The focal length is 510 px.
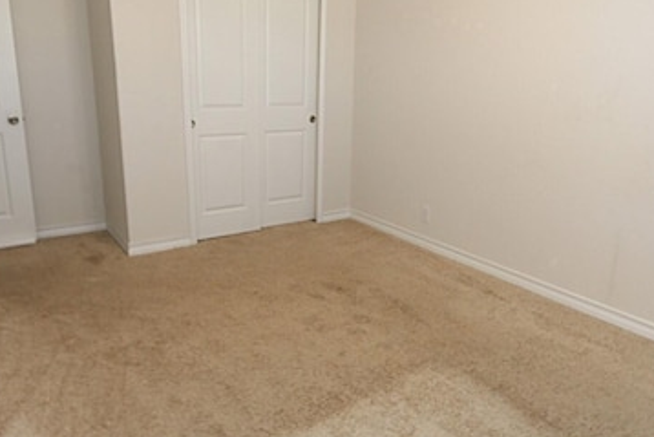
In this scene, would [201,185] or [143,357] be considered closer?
[143,357]

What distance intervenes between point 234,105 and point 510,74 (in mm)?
2026

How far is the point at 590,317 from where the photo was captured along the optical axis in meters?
2.86

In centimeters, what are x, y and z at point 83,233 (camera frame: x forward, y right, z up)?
(410, -187, -9)

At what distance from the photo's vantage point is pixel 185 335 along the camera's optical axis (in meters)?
2.69

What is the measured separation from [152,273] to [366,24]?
2.48m

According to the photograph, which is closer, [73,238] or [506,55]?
[506,55]

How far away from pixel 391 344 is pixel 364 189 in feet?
6.65

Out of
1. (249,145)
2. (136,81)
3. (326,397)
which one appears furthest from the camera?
(249,145)

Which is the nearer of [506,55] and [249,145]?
[506,55]

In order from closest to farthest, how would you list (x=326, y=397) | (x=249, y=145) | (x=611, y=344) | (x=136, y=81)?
(x=326, y=397) < (x=611, y=344) < (x=136, y=81) < (x=249, y=145)

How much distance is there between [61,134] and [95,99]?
0.35m

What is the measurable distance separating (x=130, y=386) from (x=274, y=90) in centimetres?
249

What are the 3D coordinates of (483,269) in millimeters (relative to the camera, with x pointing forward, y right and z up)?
(3459, 1067, -336)

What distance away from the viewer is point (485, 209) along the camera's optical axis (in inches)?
133

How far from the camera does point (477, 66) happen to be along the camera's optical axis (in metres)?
3.20

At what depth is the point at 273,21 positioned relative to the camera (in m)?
3.86

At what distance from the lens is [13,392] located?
226 cm

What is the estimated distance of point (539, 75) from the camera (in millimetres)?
2866

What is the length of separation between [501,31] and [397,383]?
2.14 m

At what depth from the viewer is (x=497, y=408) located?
7.01ft

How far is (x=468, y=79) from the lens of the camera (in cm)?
328

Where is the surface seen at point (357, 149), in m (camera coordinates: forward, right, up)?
(4.41, 0.27, 0.62)
